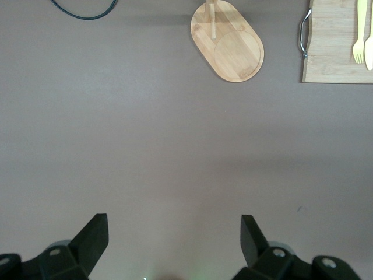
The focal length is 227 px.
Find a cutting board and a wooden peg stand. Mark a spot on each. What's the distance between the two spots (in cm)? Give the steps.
Cutting board: pixel (336, 42), depth: about 56.1 cm
Wooden peg stand: pixel (228, 40), depth: about 57.4 cm
Difference in the image plane: about 27.0 cm
Depth difference = 57.4 - 56.1 = 1.3 cm
Total distance = sqrt(difference in the image plane^2 + depth difference^2) = sqrt(27.0^2 + 1.3^2) = 27.0 cm
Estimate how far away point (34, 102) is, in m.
0.619
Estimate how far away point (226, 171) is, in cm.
64.1
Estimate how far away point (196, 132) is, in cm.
62.5
